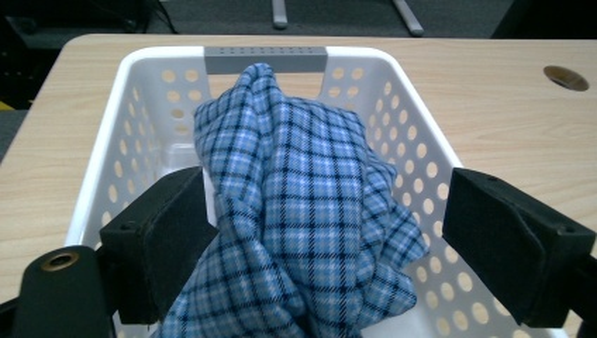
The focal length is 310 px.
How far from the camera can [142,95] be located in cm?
19.0

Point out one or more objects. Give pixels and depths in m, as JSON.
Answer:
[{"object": "basket wall", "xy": [140, 120], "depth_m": 0.182}, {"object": "cloth", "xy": [303, 196], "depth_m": 0.117}]

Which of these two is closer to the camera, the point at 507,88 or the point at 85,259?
the point at 85,259

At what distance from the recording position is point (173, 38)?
324mm

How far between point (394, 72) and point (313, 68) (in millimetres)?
54

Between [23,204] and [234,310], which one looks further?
[23,204]

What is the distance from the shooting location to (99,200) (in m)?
0.12

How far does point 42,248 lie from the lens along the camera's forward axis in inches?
7.07

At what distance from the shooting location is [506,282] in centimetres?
7.2

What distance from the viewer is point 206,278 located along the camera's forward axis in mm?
119

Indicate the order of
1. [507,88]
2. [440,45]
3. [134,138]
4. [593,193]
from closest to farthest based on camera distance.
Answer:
[134,138] < [593,193] < [507,88] < [440,45]

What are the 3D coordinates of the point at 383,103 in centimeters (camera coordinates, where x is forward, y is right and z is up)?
(21.3, 6.1, 4.5)

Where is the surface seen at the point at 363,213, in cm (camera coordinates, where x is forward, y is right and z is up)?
(12.6, 2.8, -1.9)

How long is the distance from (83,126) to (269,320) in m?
0.23

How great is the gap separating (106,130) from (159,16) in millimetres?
1683

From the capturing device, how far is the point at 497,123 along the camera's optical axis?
29.2 cm

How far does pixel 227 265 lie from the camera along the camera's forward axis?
0.367 feet

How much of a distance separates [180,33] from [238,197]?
1.58 metres
